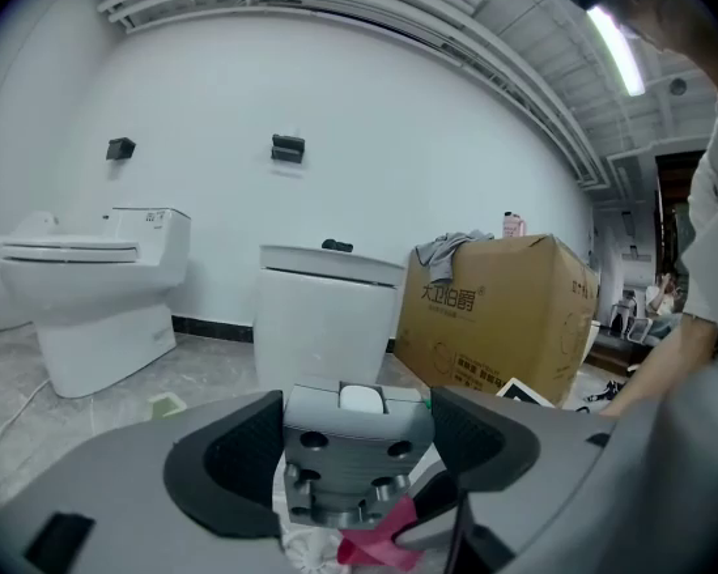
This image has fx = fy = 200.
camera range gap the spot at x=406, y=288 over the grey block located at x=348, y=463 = 107.6 centimetres
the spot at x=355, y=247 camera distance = 107.3 centimetres
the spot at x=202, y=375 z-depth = 57.8 centimetres
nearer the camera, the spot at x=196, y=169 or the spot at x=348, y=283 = The spot at x=348, y=283
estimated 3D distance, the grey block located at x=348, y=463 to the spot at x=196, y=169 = 135.0 centimetres
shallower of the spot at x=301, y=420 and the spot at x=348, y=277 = The spot at x=301, y=420
